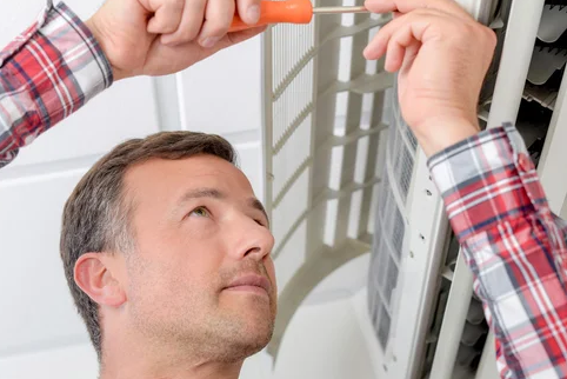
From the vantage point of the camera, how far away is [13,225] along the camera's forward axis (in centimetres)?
164

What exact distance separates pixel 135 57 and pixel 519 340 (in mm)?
512

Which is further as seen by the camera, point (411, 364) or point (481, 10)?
point (411, 364)

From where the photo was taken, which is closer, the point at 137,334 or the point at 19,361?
the point at 137,334

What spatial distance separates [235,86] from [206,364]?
0.62 m

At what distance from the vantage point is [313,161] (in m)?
1.21

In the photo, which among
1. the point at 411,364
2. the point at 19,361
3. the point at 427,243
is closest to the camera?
the point at 427,243

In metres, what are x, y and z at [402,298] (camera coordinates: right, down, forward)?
(0.17, 0.15, 1.10)

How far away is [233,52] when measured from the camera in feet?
4.77

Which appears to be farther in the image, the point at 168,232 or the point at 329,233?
the point at 329,233

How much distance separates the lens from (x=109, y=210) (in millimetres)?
1105

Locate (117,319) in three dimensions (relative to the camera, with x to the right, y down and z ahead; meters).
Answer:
(-0.23, 0.18, 1.10)

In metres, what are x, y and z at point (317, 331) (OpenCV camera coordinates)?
(0.06, 0.27, 1.51)

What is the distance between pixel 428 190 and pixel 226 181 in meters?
0.31

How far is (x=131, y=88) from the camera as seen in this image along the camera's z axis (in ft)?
4.76

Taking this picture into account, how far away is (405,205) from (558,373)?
1.08 feet

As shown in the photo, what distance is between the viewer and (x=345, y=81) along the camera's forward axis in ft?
3.67

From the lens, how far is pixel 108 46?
89 centimetres

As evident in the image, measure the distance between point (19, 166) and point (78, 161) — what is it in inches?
4.4

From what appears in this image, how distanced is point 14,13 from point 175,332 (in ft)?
2.12

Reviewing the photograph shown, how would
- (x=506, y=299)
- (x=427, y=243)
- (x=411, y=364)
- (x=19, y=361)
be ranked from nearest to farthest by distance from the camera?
1. (x=506, y=299)
2. (x=427, y=243)
3. (x=411, y=364)
4. (x=19, y=361)

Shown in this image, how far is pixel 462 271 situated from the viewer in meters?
0.97

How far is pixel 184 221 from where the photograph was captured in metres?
1.04
